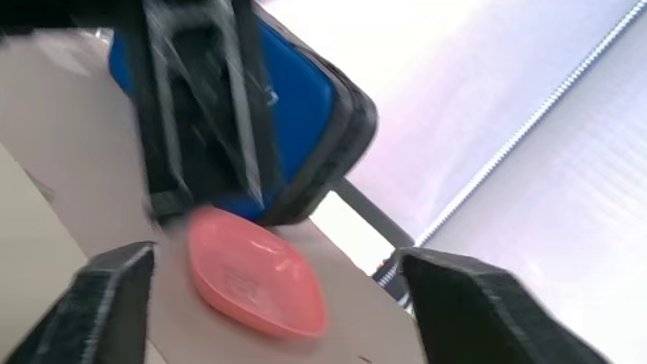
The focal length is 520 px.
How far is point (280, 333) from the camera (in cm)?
44.8
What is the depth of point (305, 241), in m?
0.69
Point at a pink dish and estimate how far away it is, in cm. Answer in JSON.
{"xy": [257, 275], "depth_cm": 49.9}
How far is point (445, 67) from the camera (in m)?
0.85
